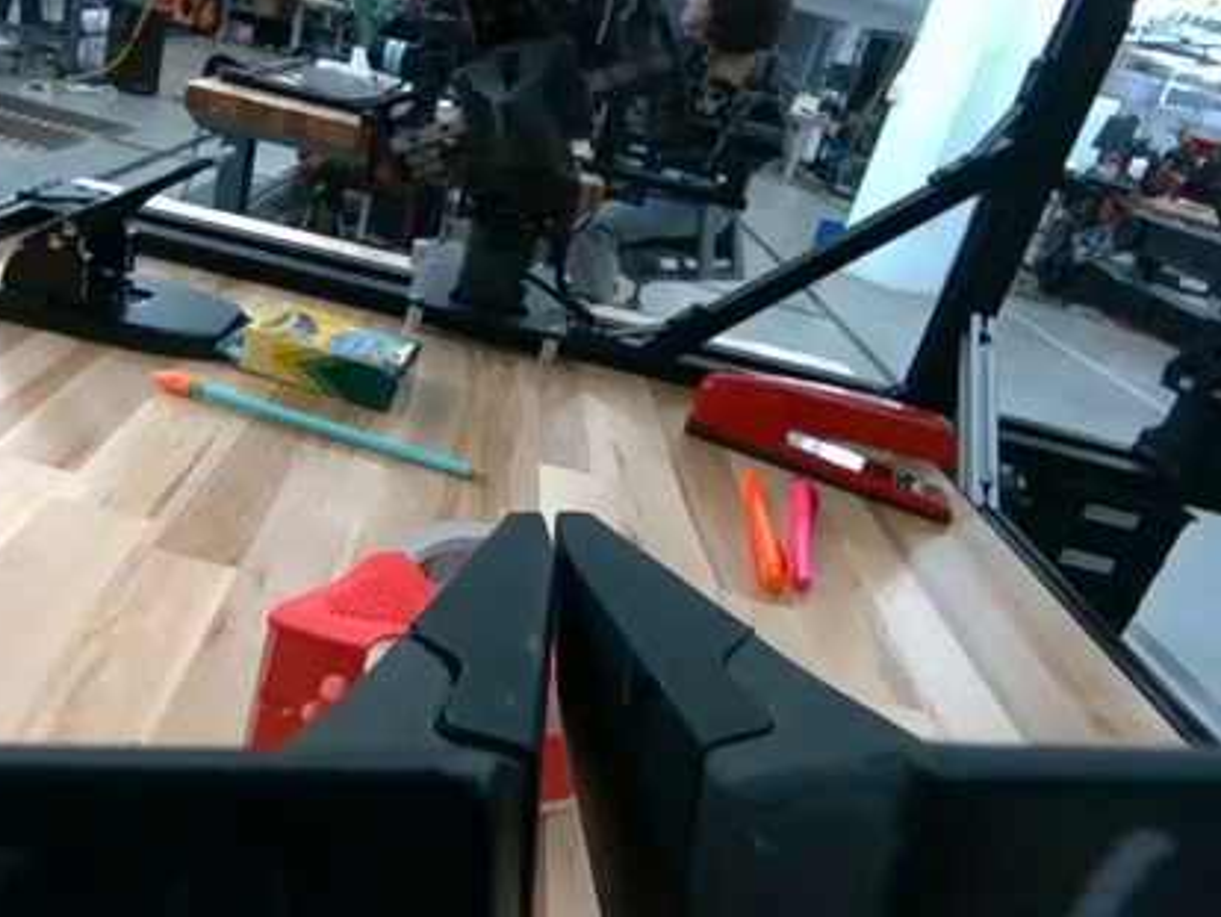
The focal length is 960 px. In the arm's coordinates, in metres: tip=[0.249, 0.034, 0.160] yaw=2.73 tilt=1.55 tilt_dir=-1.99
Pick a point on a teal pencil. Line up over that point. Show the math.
Teal pencil: at (311, 423)
Going straight down, the gripper lands: below the picture
Error right in the picture: about -0.069 m
Error up in the picture: about 0.399 m
Picture right, in the arm's axes = (cos(yaw), sin(yaw)) = (cos(2.73), sin(2.73)) = (-0.916, 0.400)
Picture up, in the arm's axes = (-sin(yaw), cos(yaw)) = (-0.400, -0.916)
Move = error right * picture right + error up * picture up = -0.069 * (-0.916, 0.400) + 0.399 * (-0.400, -0.916) = (-0.096, -0.393) m
Target = tip + move = (0.249, 0.034) + (-0.096, -0.393) = (0.153, -0.359) m
Distance to move = sqrt((-0.096)^2 + (-0.393)^2) = 0.405 m
Lined up before the move (within 0.02 m)? 0.405 >= 0.02, so no
